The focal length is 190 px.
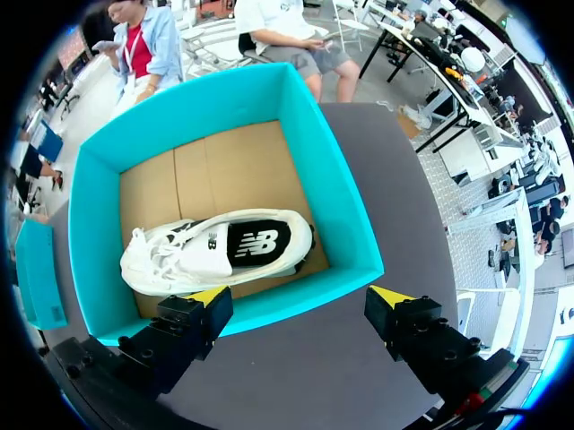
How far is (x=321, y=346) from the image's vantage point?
26.6 cm

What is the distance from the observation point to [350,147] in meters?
0.36

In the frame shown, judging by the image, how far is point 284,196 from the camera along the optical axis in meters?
0.30

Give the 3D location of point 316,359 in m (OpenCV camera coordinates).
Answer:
(0.027, 0.240, 0.259)

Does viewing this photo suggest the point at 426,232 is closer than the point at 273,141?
No

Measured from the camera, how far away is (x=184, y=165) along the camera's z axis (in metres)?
0.28

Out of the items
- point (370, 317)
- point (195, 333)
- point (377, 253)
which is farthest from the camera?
point (377, 253)

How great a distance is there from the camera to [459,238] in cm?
135.4

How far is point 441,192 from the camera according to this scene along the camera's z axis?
1409 millimetres

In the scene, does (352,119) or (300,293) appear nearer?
(300,293)

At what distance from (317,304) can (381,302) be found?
7.3 cm

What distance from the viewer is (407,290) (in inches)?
12.37

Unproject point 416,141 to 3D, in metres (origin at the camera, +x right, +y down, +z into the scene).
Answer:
(1.141, -0.769, 1.481)

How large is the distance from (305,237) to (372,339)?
0.27m

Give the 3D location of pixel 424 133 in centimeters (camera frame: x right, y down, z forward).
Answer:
(134.2, -94.3, 155.2)

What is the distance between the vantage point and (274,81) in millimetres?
228

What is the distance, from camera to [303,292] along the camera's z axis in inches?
7.33

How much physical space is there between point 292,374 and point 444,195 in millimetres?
1880

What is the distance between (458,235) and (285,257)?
1962 mm

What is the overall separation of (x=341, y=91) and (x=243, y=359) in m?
1.41

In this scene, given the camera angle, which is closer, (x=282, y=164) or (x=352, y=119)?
(x=282, y=164)

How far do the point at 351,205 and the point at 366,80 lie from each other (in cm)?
217.0

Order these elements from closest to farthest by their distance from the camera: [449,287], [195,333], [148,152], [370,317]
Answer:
[195,333], [370,317], [148,152], [449,287]
